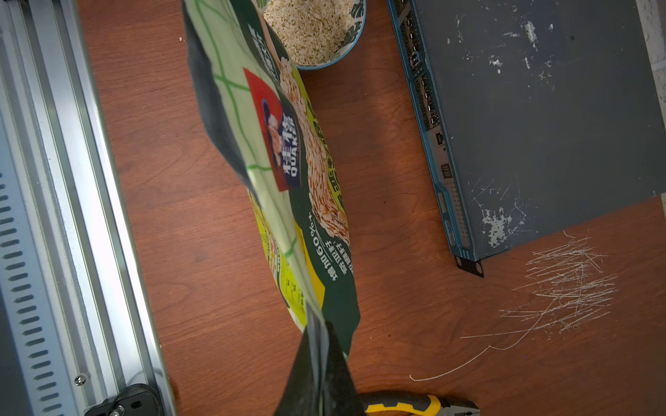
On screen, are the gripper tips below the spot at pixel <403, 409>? no
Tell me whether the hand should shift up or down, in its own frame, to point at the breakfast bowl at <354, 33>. up
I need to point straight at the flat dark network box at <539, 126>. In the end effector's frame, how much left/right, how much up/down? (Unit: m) right 0.251 metres; up 0.043 metres
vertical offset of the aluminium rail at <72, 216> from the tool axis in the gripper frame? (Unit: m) down 0.036 metres
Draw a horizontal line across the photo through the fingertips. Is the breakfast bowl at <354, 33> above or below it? above
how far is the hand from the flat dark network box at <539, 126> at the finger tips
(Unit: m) ~0.336 metres
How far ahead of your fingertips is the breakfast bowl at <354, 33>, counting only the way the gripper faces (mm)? ~224 millimetres
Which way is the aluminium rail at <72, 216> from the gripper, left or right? left
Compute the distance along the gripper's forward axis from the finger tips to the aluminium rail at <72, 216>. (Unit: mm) ~154 millimetres
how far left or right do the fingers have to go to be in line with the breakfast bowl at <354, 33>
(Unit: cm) right 3.1 centimetres
